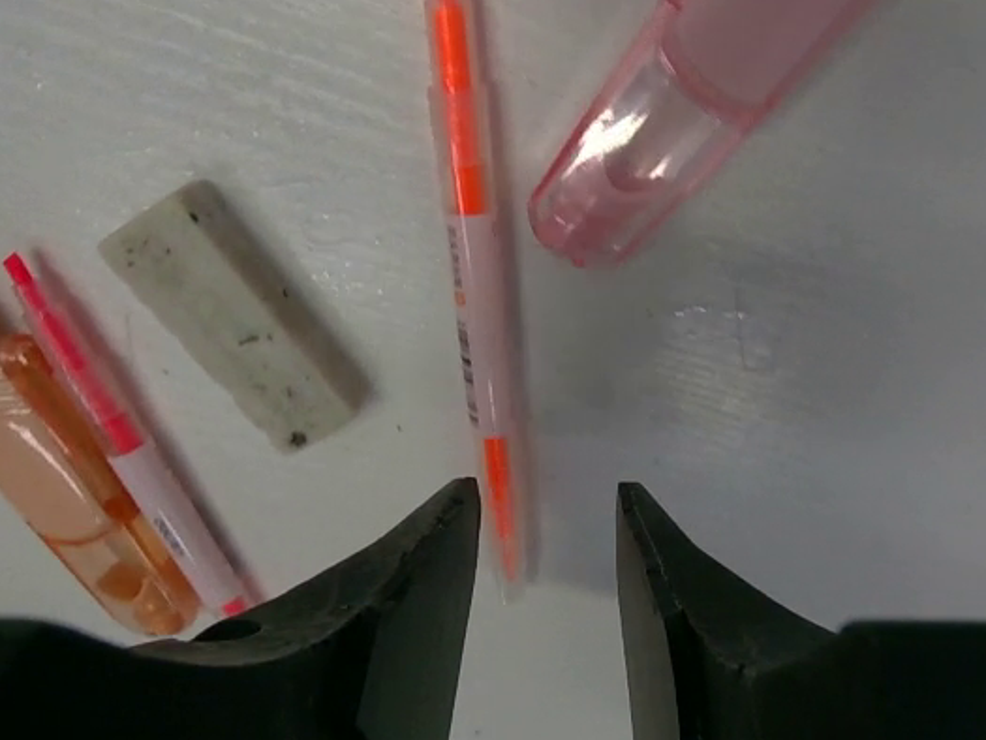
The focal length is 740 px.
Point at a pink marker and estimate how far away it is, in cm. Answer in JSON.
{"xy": [737, 32], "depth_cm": 11.4}
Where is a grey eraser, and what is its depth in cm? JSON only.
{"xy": [190, 260], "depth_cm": 13.4}
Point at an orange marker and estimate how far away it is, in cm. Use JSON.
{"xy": [457, 94], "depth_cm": 12.5}
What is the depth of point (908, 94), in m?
0.13
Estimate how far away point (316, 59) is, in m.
0.12
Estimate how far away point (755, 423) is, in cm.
16.4
